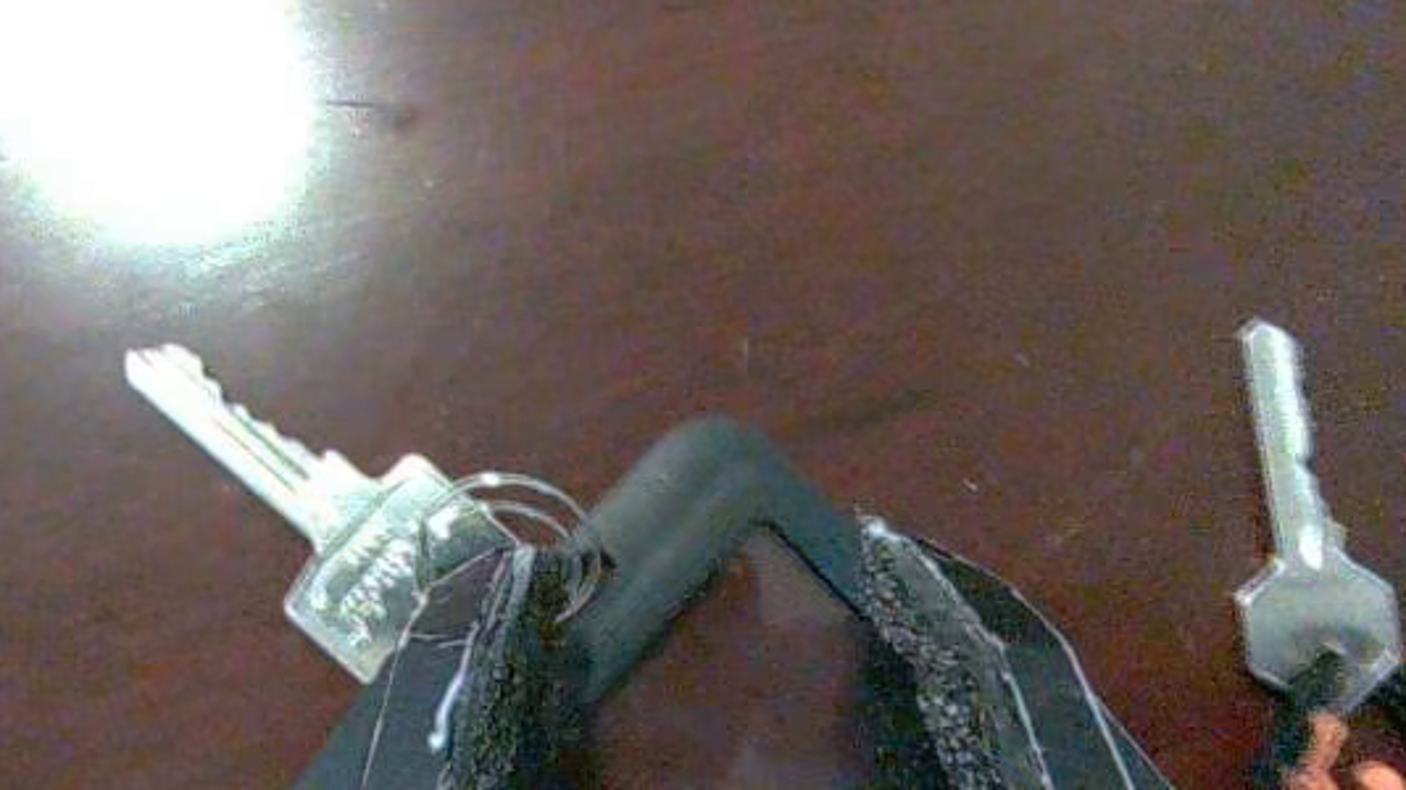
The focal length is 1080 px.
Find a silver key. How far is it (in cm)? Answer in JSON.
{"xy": [1312, 604], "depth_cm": 13.0}
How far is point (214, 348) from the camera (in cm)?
11.4
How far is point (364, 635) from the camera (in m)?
0.111
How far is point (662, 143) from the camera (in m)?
0.126
